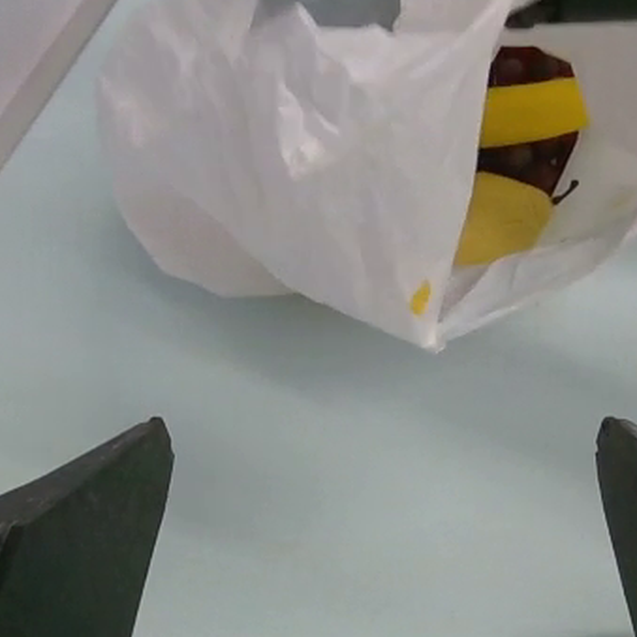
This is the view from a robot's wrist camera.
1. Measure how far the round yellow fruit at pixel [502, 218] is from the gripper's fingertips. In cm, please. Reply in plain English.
The straight-line distance between the gripper tips and the round yellow fruit at pixel [502, 218] is 34.6 cm.
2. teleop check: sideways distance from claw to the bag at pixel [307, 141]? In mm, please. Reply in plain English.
Relative to the jaws, the side-to-side position of the bag at pixel [307, 141] is 22 mm to the left.
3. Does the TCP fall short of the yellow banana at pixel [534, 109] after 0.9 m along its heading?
no
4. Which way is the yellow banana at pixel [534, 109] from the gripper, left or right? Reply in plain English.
To line up with the yellow banana at pixel [534, 109], the gripper must shift right.
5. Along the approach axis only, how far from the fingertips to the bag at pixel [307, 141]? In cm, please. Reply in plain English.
Along where the gripper points, the separation between its tips and the bag at pixel [307, 141] is 10.2 cm.
